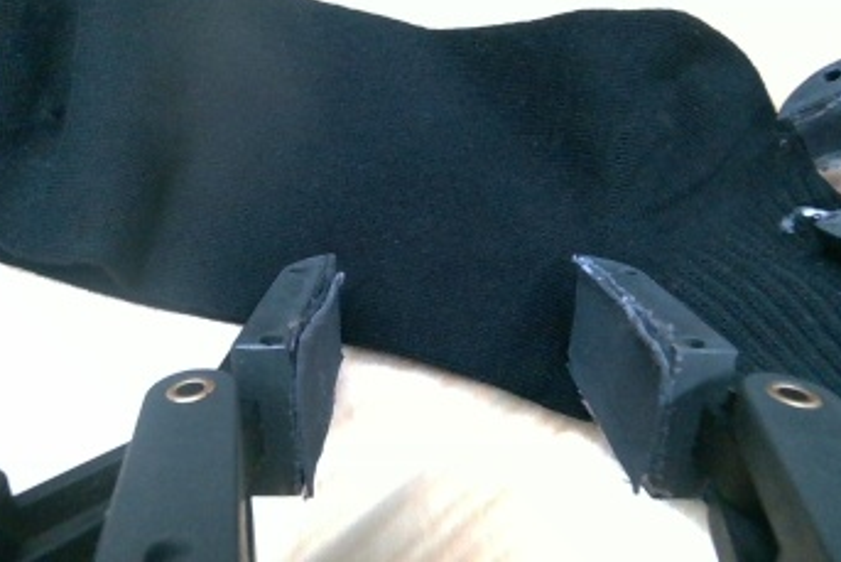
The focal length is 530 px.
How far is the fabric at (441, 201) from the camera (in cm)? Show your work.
Real size ~ 7.2 cm
Endpoints: (410, 356), (476, 31)
Size in pixels = sqrt((476 - 410)**2 + (356 - 31)**2) = 332 px
Depth = focal length * real size / size in pixels = 530 * 7.2 / 332 = 11.5 cm
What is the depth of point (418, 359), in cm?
10.7
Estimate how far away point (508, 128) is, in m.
0.113
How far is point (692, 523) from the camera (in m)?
0.095
